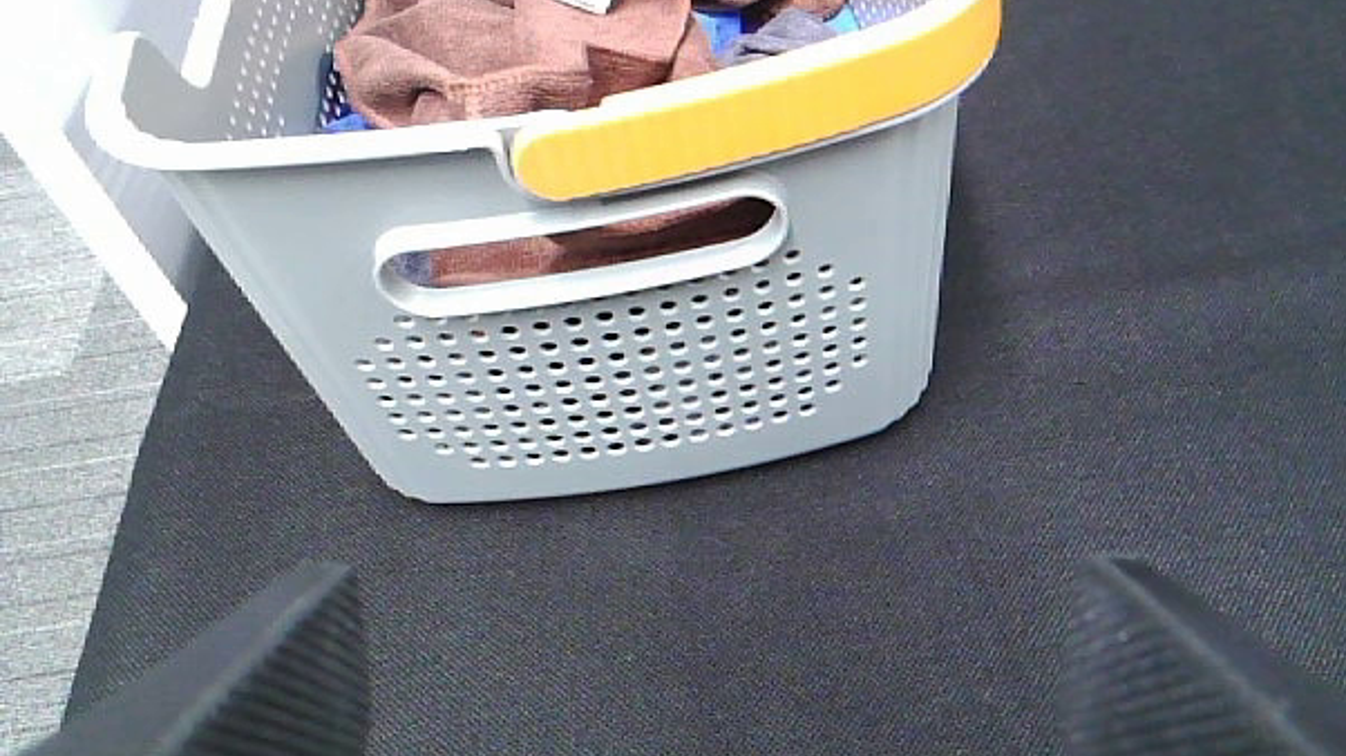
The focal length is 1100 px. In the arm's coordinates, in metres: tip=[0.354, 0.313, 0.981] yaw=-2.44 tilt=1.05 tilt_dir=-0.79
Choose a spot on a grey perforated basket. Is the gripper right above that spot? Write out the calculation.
Grey perforated basket: at (651, 341)
Spot straight below the gripper: below the picture
Gap right in the picture: about -0.038 m
Gap up in the picture: about 0.178 m
Picture right, in the arm's axes = (cos(yaw), sin(yaw)) = (cos(-2.44), sin(-2.44)) = (-0.764, -0.645)
Picture up, in the arm's axes = (-sin(yaw), cos(yaw)) = (0.645, -0.764)
Move = gap right * picture right + gap up * picture up = -0.038 * (-0.764, -0.645) + 0.178 * (0.645, -0.764) = (0.144, -0.111) m
New position = tip + move = (0.354, 0.313) + (0.144, -0.111) = (0.498, 0.202) m
Distance to move = sqrt(0.144^2 + (-0.111)^2) = 0.182 m
Lined up (within 0.02 m)? 0.182 >= 0.02, so no
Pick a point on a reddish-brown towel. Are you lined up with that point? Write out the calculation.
Reddish-brown towel: at (526, 14)
Spot straight below the gripper: below the picture
Gap right in the picture: about -0.098 m
Gap up in the picture: about 0.369 m
Picture right, in the arm's axes = (cos(yaw), sin(yaw)) = (cos(-2.44), sin(-2.44)) = (-0.764, -0.645)
Picture up, in the arm's axes = (-sin(yaw), cos(yaw)) = (0.645, -0.764)
Move = gap right * picture right + gap up * picture up = -0.098 * (-0.764, -0.645) + 0.369 * (0.645, -0.764) = (0.313, -0.219) m
New position = tip + move = (0.354, 0.313) + (0.313, -0.219) = (0.667, 0.094) m
Distance to move = sqrt(0.313^2 + (-0.219)^2) = 0.382 m
Lined up (within 0.02 m)? 0.382 >= 0.02, so no
